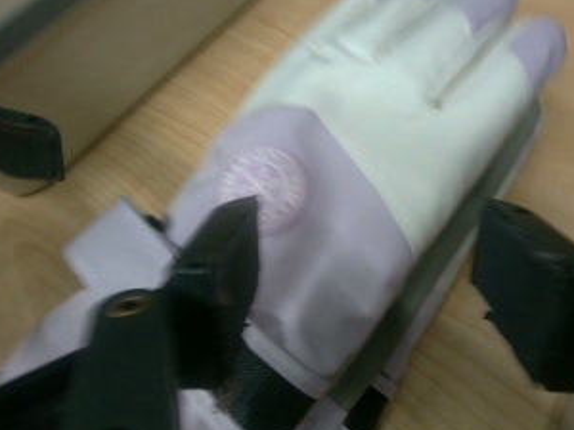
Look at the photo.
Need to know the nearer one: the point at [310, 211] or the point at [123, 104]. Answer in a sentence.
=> The closer one is the point at [310, 211].
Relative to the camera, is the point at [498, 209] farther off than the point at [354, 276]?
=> nope
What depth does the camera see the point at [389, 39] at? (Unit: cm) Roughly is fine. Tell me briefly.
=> Roughly 14 centimetres.
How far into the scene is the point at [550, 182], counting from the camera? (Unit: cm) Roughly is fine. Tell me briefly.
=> Estimated at 17 centimetres.
